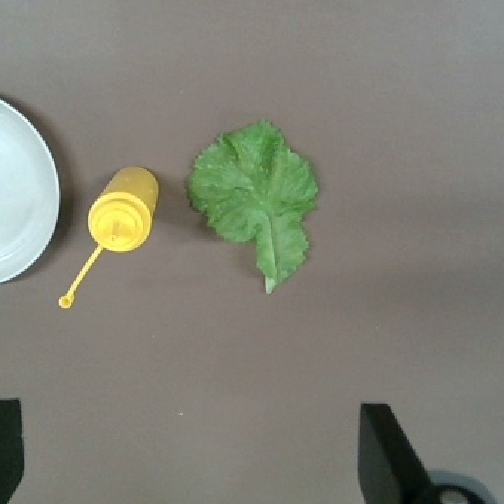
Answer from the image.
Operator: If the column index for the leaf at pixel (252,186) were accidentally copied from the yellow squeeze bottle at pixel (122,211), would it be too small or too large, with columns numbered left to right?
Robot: too small
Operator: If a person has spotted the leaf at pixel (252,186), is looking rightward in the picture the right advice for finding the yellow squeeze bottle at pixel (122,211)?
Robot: no
